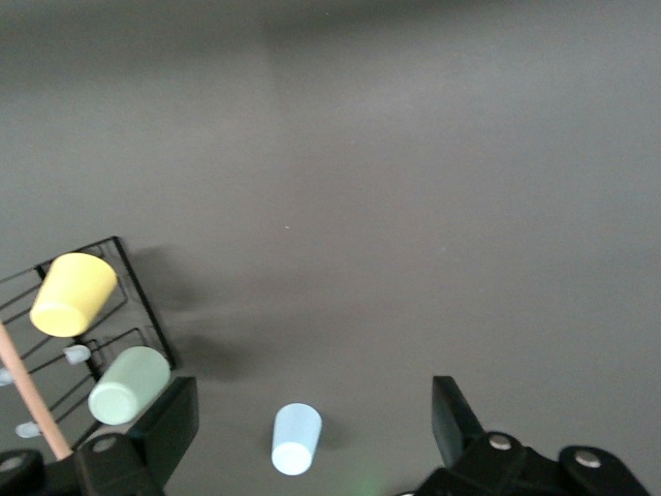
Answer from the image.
The real width of the blue cup is roughly 7 cm.
The blue cup sits 59 cm from the camera.
The estimated length of the blue cup is 11 cm.
